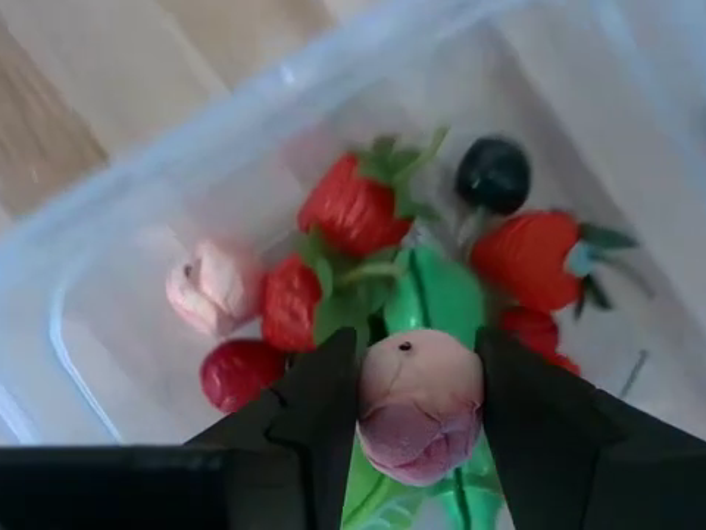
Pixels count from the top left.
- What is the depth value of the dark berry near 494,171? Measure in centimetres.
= 14.2
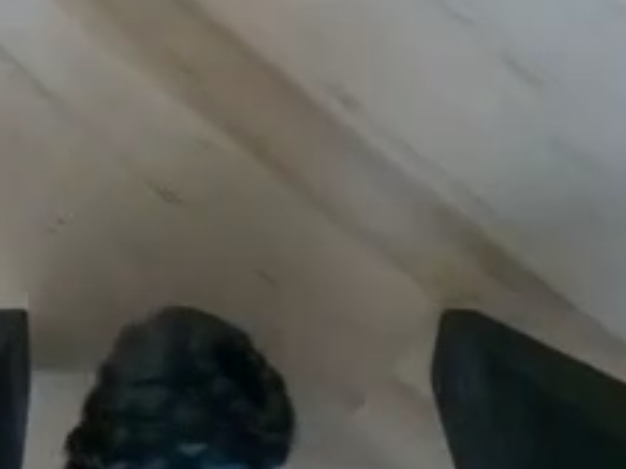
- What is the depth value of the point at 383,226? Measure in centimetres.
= 10.6
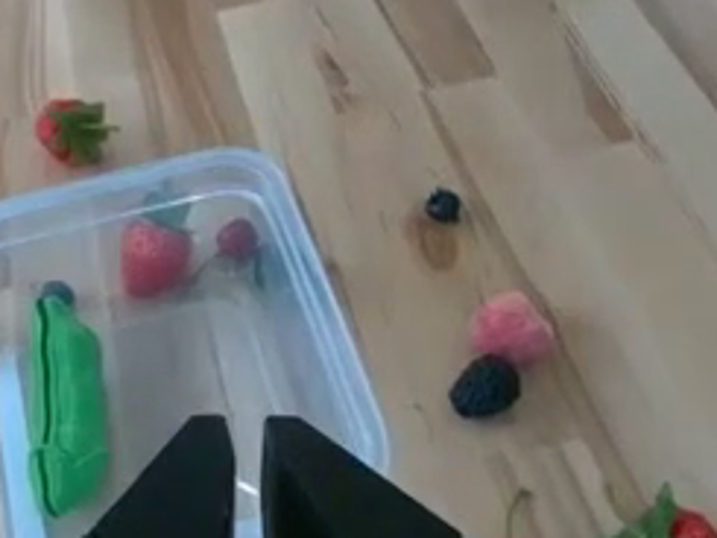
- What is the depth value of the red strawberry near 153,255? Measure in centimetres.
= 43.2
